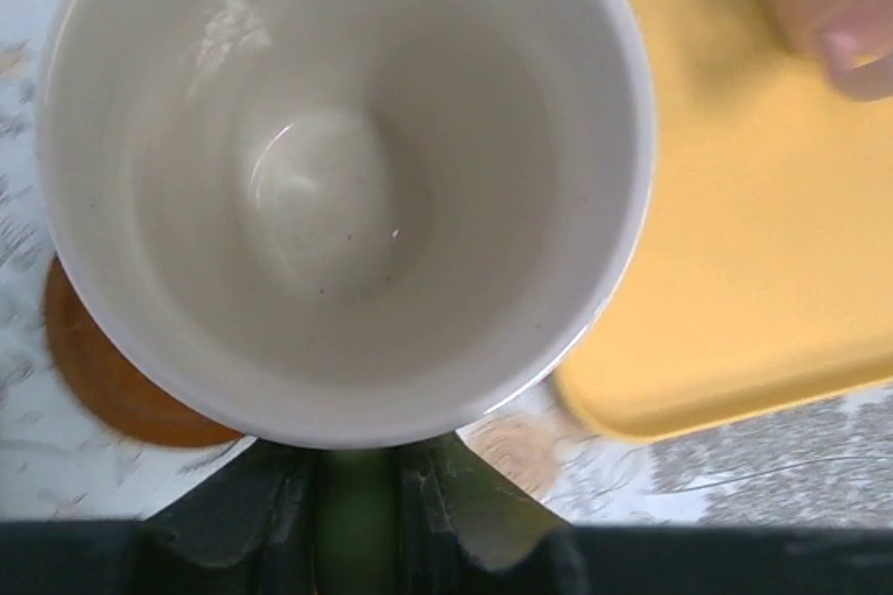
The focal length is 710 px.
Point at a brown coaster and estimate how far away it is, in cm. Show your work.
Location: (106, 382)
Edges: (43, 306), (192, 447)
Size in the image = sqrt((192 - 43)**2 + (447 - 306)**2) = 205 px
Actual size ~ 8.0 cm
Depth = focal length * actual size / size in the image = 710 * 8.0 / 205 = 27.7 cm
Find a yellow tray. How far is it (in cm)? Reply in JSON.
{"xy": [852, 265], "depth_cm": 30.1}
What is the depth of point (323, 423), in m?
0.09
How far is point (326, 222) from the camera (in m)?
0.14
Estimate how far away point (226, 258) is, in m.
0.12
